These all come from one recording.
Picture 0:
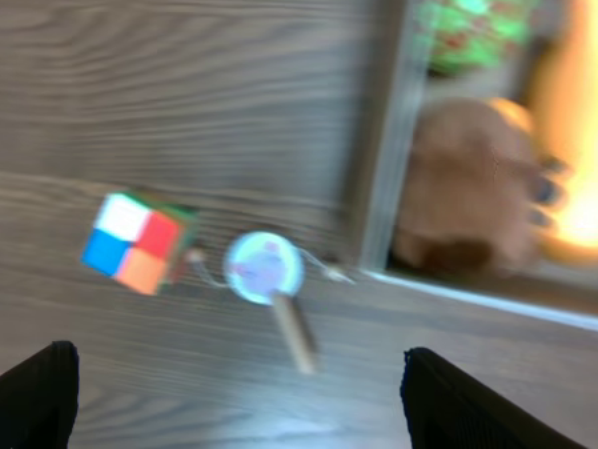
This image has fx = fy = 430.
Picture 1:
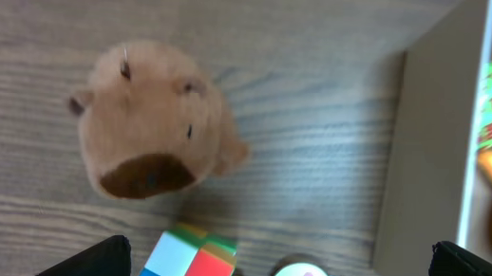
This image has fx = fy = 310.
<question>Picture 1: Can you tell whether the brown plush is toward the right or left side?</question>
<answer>left</answer>
